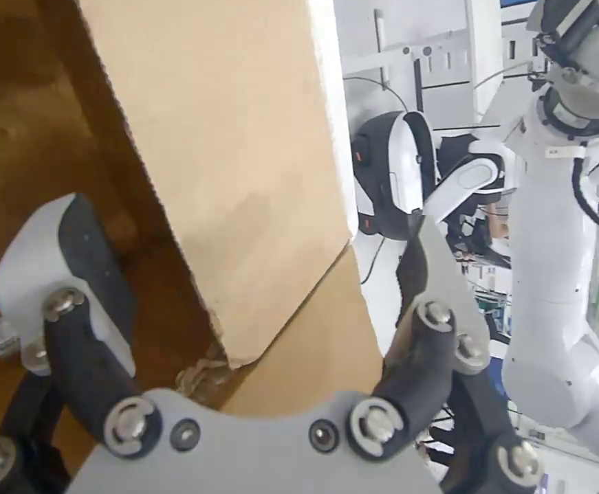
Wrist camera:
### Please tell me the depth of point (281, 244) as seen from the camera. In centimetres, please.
17.0

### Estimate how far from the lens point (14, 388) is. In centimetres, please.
15.7

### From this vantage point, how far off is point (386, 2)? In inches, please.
80.6

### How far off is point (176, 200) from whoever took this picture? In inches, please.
4.4

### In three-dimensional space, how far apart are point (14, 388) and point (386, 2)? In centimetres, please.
263.9

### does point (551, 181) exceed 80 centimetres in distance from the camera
No

